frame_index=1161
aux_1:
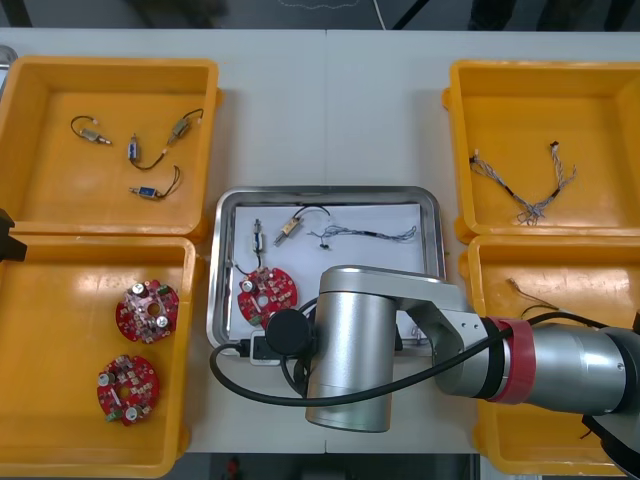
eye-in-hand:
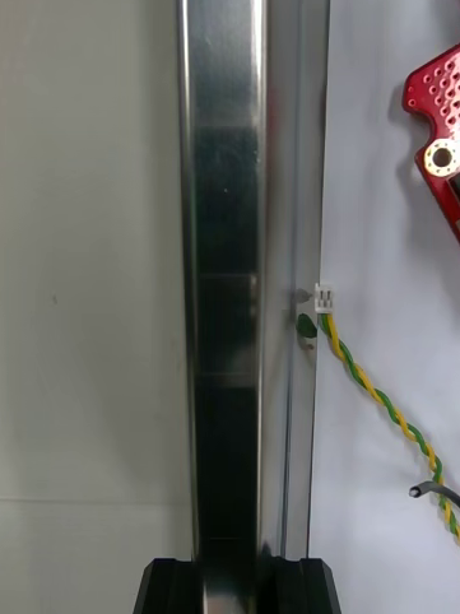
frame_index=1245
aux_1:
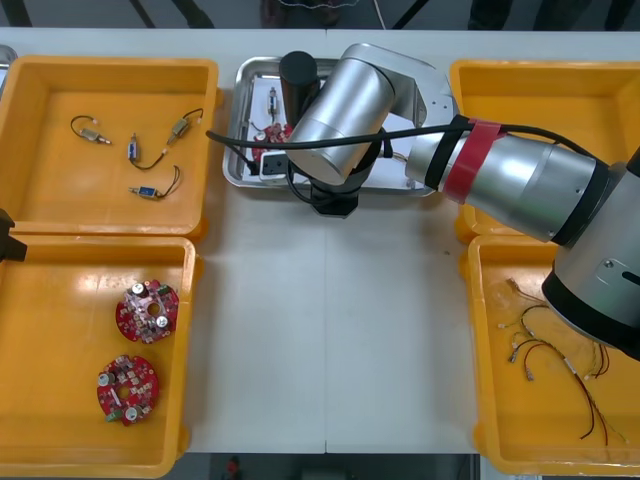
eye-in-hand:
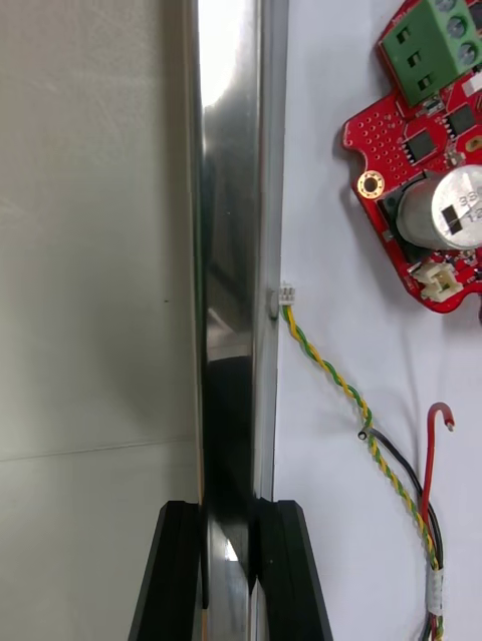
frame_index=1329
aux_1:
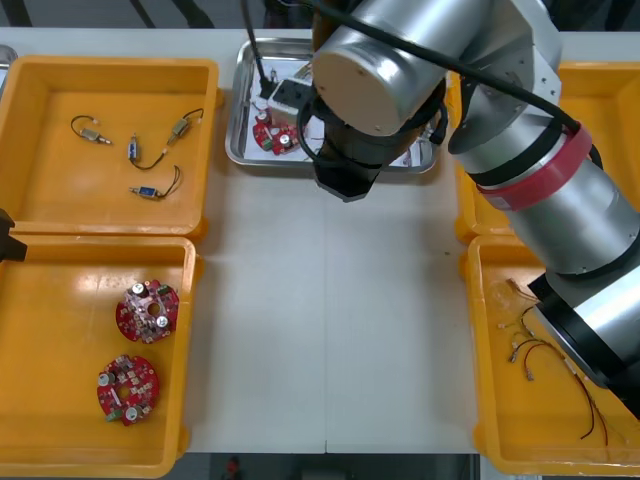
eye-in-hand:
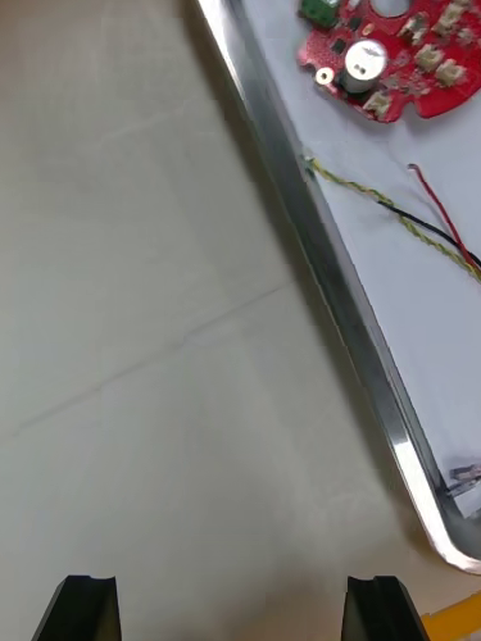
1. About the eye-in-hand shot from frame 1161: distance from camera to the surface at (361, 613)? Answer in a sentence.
Along the camera's viewing axis, the surface at (361, 613) is 11.9 cm out.
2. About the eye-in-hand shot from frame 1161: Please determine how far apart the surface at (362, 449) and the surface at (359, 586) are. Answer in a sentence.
The surface at (359, 586) lies at a distance from the surface at (362, 449) of about 3.8 cm.
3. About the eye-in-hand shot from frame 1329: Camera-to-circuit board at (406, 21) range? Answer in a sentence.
The circuit board at (406, 21) appears at a camera distance of 21.6 cm.
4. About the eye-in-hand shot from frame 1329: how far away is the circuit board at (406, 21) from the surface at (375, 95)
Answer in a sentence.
The direct distance between the surface at (375, 95) and the circuit board at (406, 21) works out to 3.2 cm.
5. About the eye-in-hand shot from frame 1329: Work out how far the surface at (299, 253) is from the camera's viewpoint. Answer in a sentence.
The depth at the surface at (299, 253) is 24.2 cm.
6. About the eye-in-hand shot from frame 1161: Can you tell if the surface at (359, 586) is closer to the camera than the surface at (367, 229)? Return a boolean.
false
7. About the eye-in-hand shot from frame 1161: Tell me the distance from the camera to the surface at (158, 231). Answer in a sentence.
The estimated depth of the surface at (158, 231) from the camera is 9.7 cm.
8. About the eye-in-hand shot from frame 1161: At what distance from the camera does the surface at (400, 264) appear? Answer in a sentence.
The camera is separated from the surface at (400, 264) by 9.5 cm.
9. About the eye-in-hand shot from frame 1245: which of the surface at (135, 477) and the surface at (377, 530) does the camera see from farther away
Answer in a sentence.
For the surface at (135, 477) versus the surface at (377, 530), the deeper object is the surface at (377, 530).
